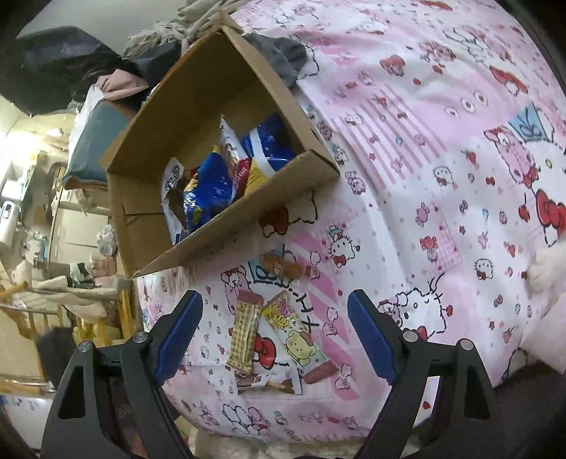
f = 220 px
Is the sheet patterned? Yes, it is covered in a cartoon print.
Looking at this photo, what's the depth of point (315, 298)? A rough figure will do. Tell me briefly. 19 cm from the camera.
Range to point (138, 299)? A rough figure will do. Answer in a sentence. Its depth is about 143 cm.
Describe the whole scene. A brown cardboard box holding some colourful packets sits on a pink and white sheet with cartoon characters. Several bar-shaped snack packets lie loose on the sheet in front of it, between two dark gripper fingers. Behind the box is a cluttered room with bags, fabric and other household items.
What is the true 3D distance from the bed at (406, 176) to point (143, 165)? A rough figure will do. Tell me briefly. Somewhere around 36 cm.
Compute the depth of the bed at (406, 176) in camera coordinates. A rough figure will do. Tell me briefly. Depth: 15 cm.
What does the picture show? It shows a gripper over a cartoon-print sheet with loose snack packets and an open cardboard box containing more packets.
